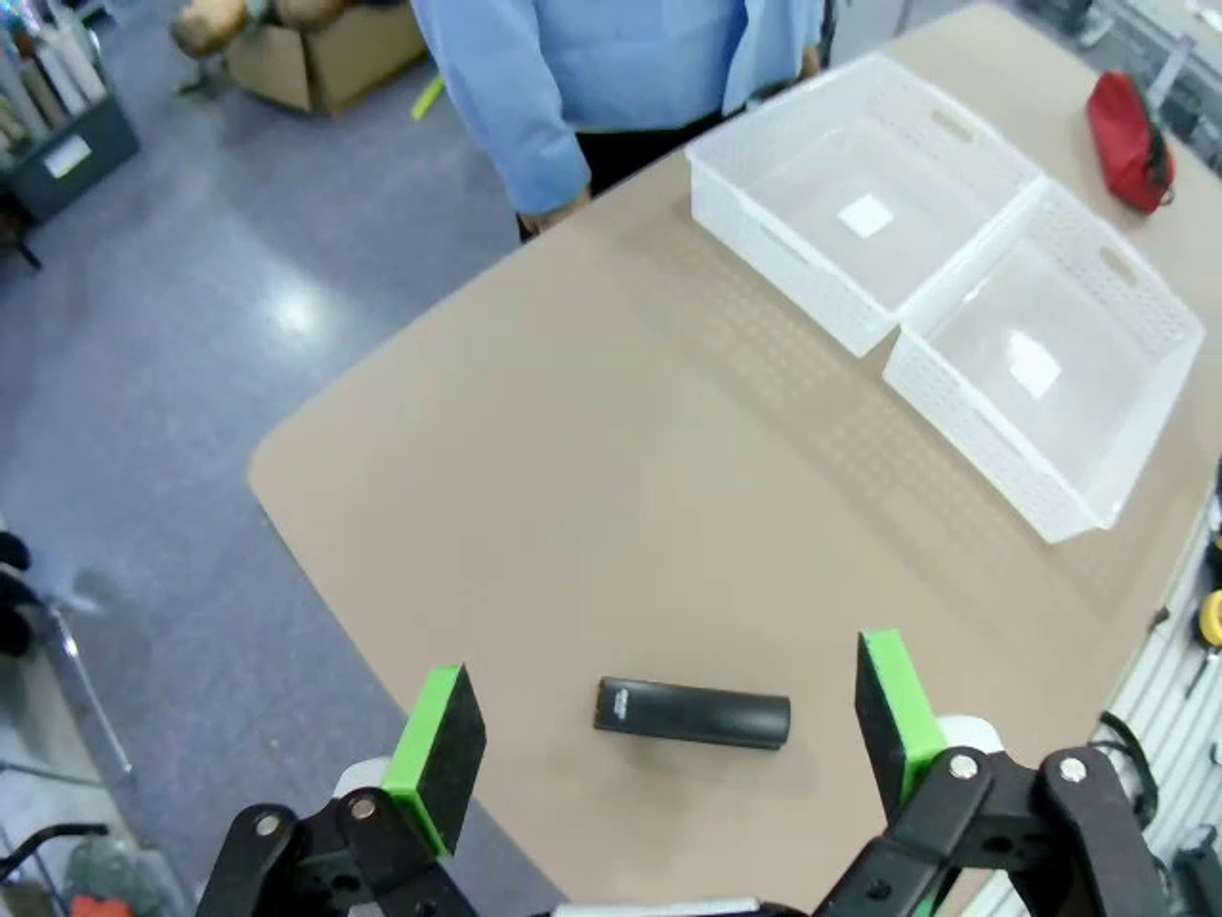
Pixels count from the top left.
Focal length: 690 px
the stapler maximum length: 0.115 meters
range to the stapler: 0.383 meters
